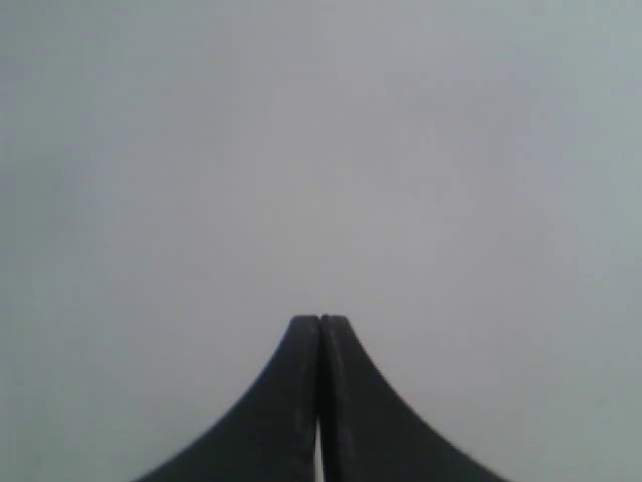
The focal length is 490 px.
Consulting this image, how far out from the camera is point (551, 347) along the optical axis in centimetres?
49.7

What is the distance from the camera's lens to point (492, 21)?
0.49 meters

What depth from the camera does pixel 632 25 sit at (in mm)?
486

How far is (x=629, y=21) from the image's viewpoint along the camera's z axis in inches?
19.14

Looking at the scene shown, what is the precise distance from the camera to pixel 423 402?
503 millimetres

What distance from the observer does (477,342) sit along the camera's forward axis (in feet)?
1.64

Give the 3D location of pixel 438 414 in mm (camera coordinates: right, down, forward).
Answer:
(121, 196, 501)

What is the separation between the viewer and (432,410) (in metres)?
0.50

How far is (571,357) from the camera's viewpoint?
0.49m

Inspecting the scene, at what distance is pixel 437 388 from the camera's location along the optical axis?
0.50 m
